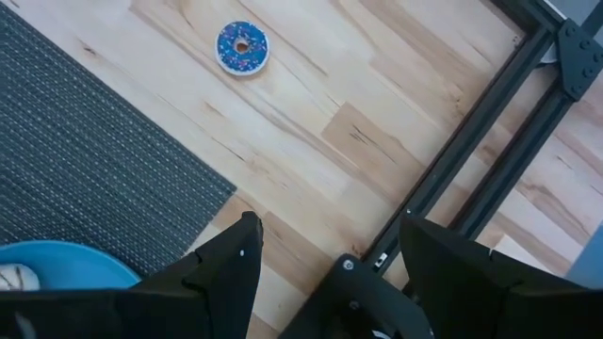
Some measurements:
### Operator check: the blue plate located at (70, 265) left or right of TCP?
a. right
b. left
b

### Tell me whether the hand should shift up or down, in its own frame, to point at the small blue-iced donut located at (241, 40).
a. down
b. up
b

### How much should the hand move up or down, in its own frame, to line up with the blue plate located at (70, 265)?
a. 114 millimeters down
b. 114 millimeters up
a

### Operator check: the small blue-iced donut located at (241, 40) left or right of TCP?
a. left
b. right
a

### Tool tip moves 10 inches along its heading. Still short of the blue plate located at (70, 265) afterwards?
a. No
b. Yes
a

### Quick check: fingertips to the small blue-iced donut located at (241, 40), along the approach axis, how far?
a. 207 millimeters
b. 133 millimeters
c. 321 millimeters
a

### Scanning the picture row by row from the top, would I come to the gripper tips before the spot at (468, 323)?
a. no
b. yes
b

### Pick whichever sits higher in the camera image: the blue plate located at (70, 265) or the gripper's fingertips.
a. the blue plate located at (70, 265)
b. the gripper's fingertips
b

